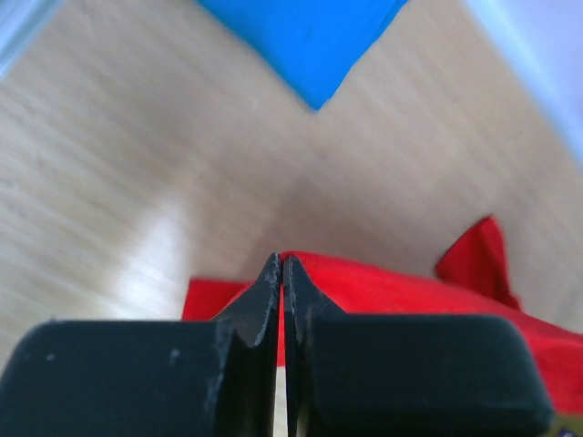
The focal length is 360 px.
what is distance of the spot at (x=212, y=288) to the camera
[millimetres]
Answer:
385
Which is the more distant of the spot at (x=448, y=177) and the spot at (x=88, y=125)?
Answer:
spot at (x=448, y=177)
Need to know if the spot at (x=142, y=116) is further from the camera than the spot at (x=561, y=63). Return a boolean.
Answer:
false
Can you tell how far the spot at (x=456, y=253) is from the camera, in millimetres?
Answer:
499
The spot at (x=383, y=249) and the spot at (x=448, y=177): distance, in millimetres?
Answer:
135
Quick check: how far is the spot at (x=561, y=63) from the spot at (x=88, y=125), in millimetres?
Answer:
587
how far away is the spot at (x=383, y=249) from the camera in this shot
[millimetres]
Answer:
459
